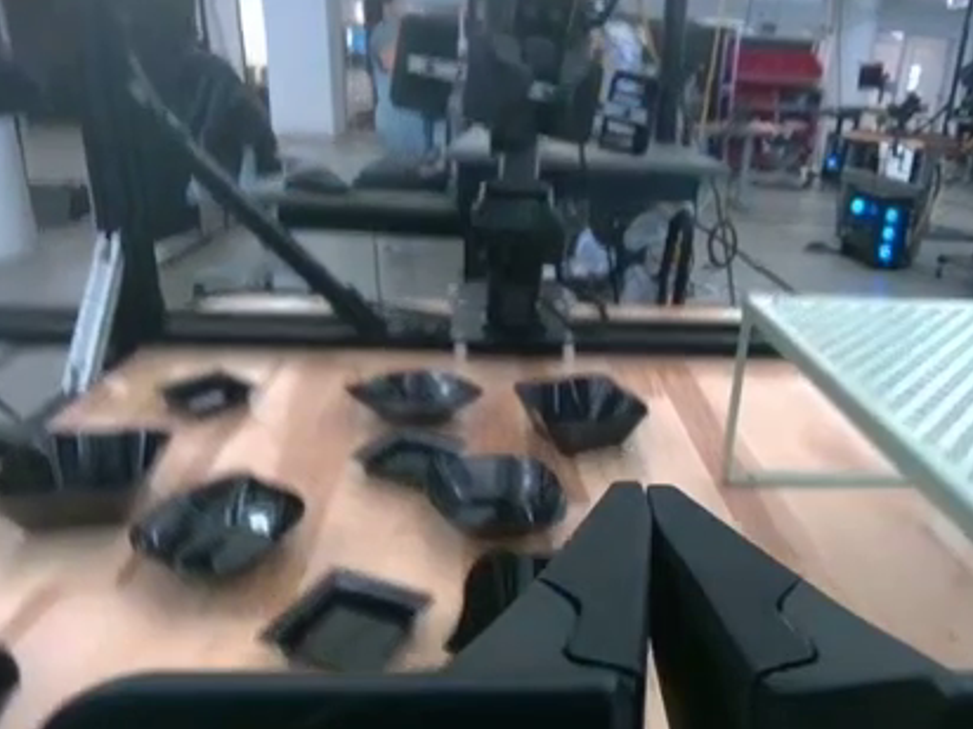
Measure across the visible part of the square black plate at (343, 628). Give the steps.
Actual size ≈ 5.9 cm
Edge pixels: (294, 606), (404, 642)
Apparent size = √((404 - 294)² + (642 - 606)²) = 116 px
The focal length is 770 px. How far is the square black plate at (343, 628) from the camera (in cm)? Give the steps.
Distance from the camera = focal length · actual size / apparent size = 770 · 5.9 / 116 = 39.2 cm
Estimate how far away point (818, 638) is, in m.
0.06
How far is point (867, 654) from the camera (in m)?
0.06
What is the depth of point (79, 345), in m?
0.67
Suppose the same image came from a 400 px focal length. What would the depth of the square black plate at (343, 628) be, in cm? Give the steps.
Distance from the camera = focal length · actual size / apparent size = 400 · 5.9 / 116 = 20.3 cm
